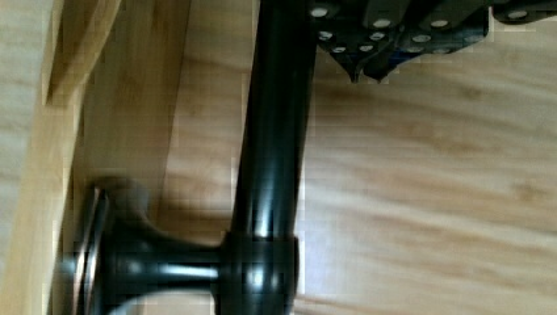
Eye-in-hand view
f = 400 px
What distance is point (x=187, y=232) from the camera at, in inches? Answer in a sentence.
From the lens, point (x=187, y=232) is about 7.7 inches away.
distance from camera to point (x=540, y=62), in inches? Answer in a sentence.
The picture puts point (x=540, y=62) at a depth of 8.1 inches.
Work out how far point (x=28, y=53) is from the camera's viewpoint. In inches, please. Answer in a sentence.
The camera sees point (x=28, y=53) at a depth of 7.9 inches.
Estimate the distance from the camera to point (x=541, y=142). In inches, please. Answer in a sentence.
Point (x=541, y=142) appears at a camera distance of 8.0 inches.
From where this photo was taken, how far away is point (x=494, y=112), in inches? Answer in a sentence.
The camera sees point (x=494, y=112) at a depth of 8.0 inches.
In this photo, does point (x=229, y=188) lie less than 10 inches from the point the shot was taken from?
yes
